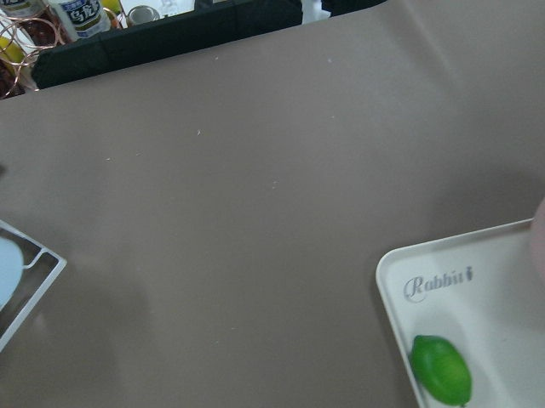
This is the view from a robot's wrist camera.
The surface at column 291, row 66 lies at a distance from the surface at column 222, row 82 of about 10.0 centimetres.
The depth of the surface at column 248, row 46 is 57.2 centimetres.
The vector from the surface at column 516, row 19 to the surface at column 248, row 46 has a length of 41.3 centimetres.
The distance separating the surface at column 232, row 123 and the surface at column 225, row 116 is roughly 1.6 centimetres.
